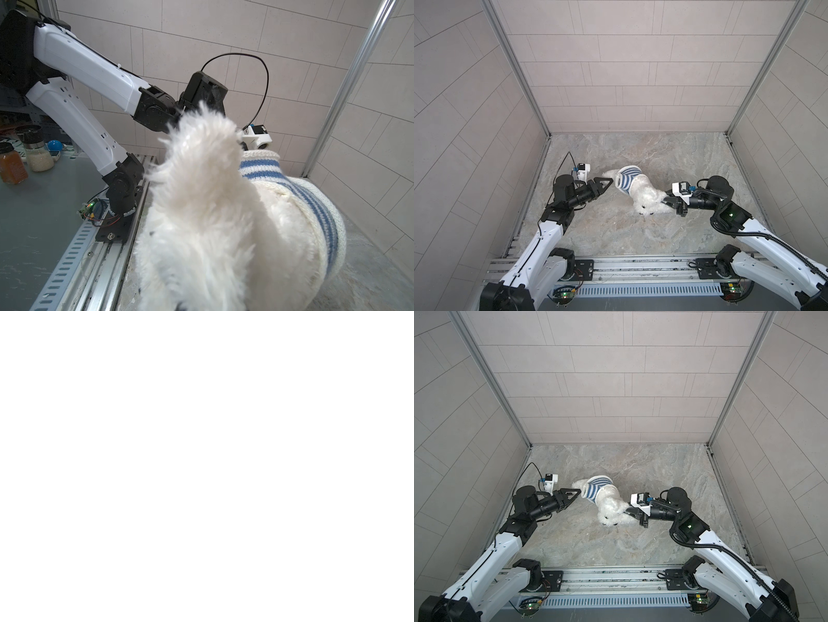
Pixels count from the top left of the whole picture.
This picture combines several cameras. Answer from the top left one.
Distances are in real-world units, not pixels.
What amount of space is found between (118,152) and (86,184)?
0.250 metres

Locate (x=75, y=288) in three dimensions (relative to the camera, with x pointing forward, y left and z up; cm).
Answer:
(31.5, 25.1, -23.5)

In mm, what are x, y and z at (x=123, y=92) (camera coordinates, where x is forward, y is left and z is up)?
(318, 149, 102)

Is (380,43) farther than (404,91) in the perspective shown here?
Yes

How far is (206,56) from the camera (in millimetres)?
642

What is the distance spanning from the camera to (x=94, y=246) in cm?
38.7

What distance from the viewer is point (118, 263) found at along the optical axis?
14.60 inches

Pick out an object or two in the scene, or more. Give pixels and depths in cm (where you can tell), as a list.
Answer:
- blue-and-white striped shirt [317,205]
- blue bulb [55,145]: 65.1 cm
- orange spice jar [8,166]: 48.0 cm

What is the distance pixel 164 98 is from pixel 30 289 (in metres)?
0.408

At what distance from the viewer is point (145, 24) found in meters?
0.589

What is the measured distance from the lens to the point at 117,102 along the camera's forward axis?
1.064 ft

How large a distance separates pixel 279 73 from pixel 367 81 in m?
0.311

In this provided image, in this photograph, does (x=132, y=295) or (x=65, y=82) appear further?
(x=65, y=82)

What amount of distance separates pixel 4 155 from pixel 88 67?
1.335ft

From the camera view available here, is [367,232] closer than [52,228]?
No

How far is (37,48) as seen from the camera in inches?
11.46

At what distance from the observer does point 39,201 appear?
1.557 ft

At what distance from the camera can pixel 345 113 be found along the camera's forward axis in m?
0.713
